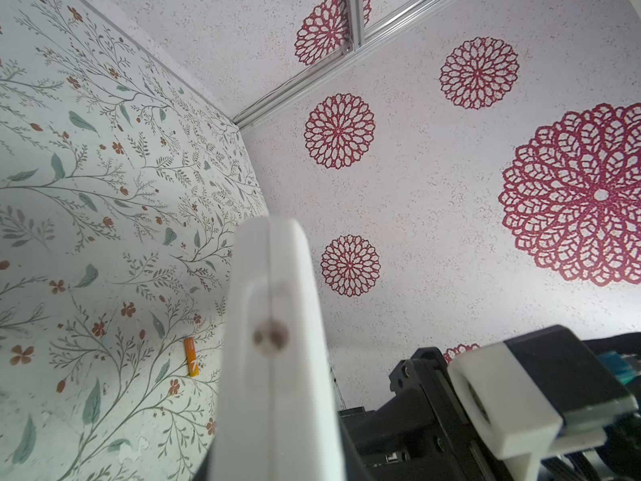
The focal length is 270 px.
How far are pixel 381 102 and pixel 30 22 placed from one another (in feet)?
2.433

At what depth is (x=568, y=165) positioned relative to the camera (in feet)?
2.330

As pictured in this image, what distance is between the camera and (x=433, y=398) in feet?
0.590

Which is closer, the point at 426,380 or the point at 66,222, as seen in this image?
the point at 426,380

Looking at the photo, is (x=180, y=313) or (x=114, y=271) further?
(x=180, y=313)

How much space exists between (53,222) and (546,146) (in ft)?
3.085

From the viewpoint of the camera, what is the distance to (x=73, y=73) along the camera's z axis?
11.44 inches

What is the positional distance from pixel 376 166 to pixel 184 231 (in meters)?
0.579

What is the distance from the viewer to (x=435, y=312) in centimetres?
78.0

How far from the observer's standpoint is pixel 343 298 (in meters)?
0.824

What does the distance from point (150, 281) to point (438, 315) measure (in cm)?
71.7

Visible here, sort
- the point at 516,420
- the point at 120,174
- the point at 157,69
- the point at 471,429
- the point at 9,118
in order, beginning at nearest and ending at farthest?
the point at 516,420
the point at 471,429
the point at 9,118
the point at 120,174
the point at 157,69

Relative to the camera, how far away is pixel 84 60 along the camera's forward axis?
0.316 m

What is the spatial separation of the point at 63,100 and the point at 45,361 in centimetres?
26.5

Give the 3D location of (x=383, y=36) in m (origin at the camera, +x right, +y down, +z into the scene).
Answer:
(0.167, -0.525, 0.768)

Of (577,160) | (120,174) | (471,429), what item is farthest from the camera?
(577,160)

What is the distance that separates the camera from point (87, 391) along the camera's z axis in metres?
0.200

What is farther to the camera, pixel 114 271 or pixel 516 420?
pixel 114 271

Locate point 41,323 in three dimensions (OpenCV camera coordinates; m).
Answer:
(-0.221, 0.062, 0.184)

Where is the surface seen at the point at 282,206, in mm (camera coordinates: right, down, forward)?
(-129, -104, 858)

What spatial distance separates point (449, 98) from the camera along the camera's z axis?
2.491ft

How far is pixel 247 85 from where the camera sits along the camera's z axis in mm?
743

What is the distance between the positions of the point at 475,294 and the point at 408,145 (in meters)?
0.405
